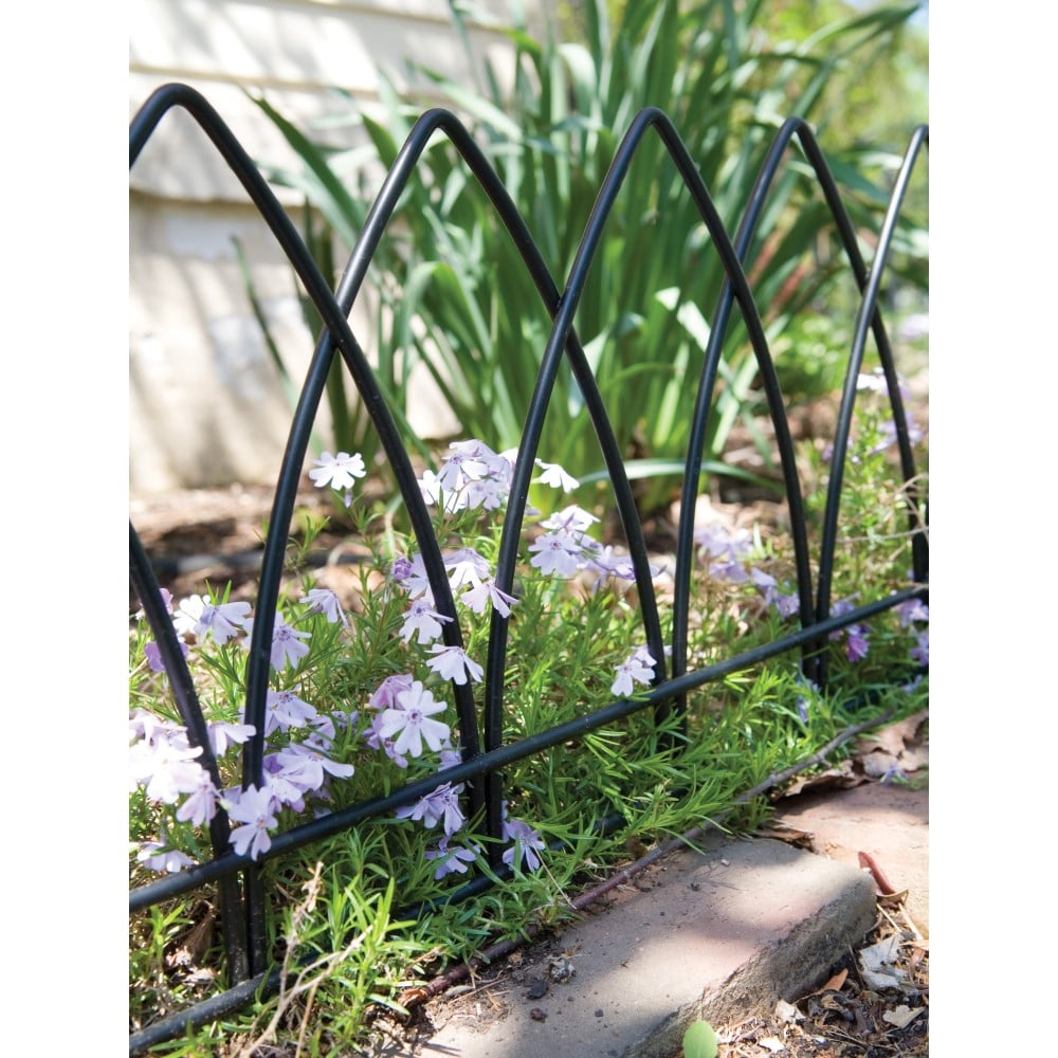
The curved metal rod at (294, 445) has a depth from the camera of 56.2 cm.
